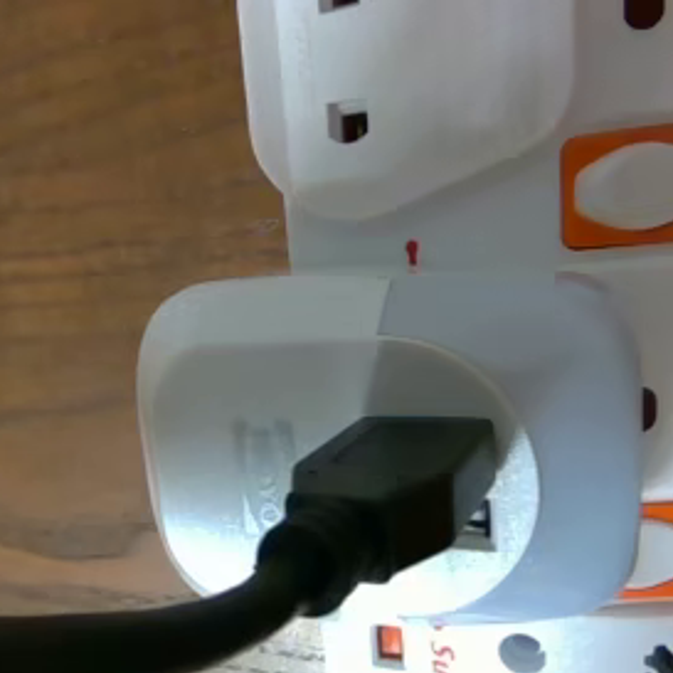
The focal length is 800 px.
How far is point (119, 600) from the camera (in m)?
0.20
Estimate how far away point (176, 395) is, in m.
0.11
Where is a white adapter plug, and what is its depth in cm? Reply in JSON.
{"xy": [405, 89], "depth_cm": 11.4}
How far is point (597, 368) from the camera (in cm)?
9.1
